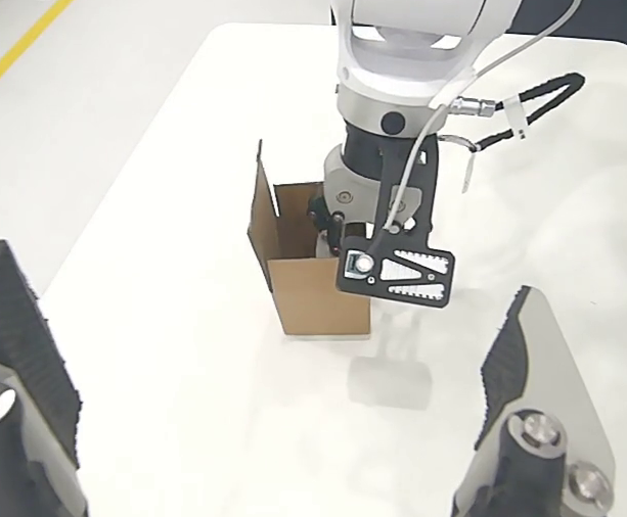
- Depth order question: does the spot at pixel (614, 47) come after the spot at pixel (306, 0) going away from the camera?
- no
- How much more distant than the spot at pixel (536, 494) is the spot at pixel (252, 77) in m?
- 0.617 metres
- Which is closer: the spot at pixel (165, 367), the spot at pixel (95, 161)?
- the spot at pixel (165, 367)
- what is distance between the spot at pixel (536, 494) and the spot at pixel (252, 77)
(Unit: m)
- 0.694 metres
- So how far away from us is the spot at pixel (130, 124) in this picture in m?
- 1.692 metres
